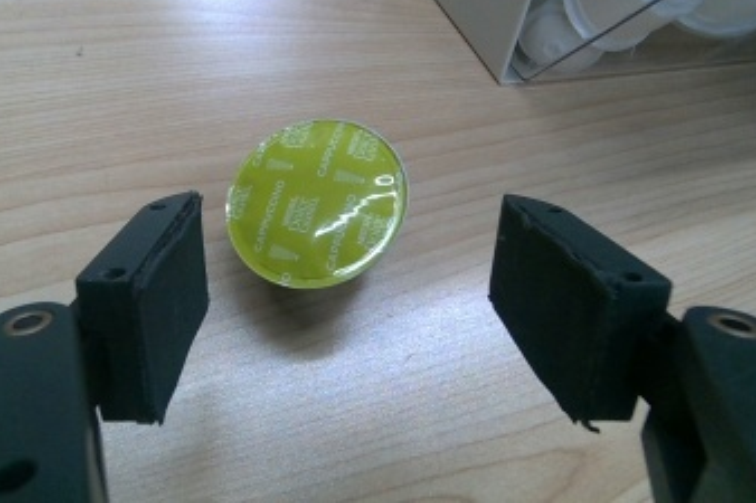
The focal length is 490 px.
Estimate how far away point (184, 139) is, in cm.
19.1
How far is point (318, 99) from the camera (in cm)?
21.5
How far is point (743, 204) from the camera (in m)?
0.217
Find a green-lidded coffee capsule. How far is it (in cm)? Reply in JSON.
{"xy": [316, 202], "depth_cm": 13.1}
